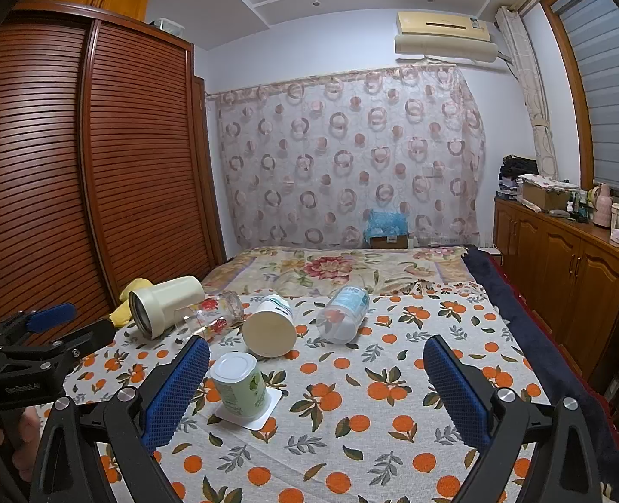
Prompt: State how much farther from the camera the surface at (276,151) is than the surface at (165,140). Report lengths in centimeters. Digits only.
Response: 109

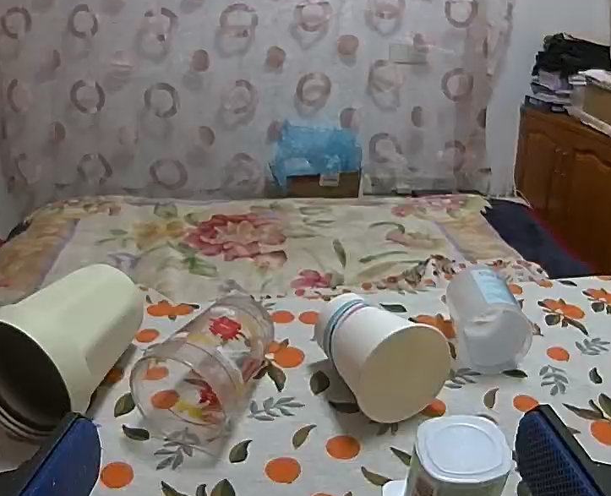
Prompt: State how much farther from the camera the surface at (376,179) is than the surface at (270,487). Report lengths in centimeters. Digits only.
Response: 203

